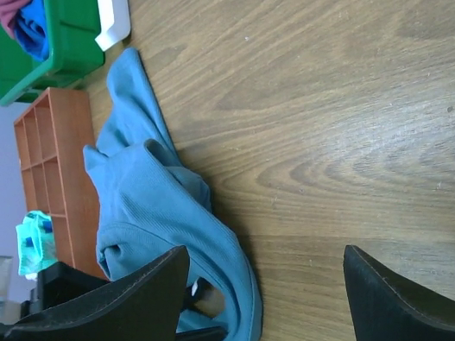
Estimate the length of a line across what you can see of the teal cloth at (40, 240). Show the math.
True size ≈ 5.4 cm
Endpoints: (18, 244), (54, 239)
Apparent size = √((54 - 18)² + (244 - 239)²) = 36 px
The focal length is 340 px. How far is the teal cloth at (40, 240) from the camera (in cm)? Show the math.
Depth = focal length · true size / apparent size = 340 · 5.4 / 36 = 51.0 cm
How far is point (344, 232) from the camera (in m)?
0.217
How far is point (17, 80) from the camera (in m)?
0.633
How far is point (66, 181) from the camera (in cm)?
46.2
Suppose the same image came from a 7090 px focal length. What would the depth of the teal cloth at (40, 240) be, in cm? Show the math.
Depth = focal length · true size / apparent size = 7090 · 5.4 / 36 = 1063.5 cm
